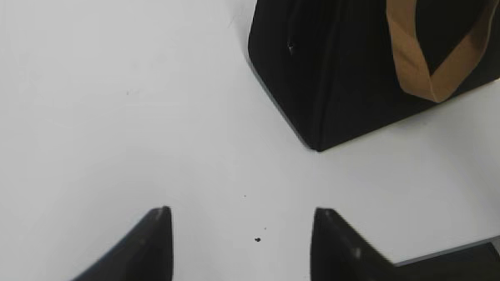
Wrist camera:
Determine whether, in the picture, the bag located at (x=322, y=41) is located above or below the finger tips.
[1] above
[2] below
[1]
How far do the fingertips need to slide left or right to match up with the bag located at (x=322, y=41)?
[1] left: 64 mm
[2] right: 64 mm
[2]
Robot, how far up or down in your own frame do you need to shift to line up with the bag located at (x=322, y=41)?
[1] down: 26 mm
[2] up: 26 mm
[2]
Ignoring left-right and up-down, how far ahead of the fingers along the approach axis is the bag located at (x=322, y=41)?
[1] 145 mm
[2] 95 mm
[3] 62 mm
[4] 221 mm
[4]
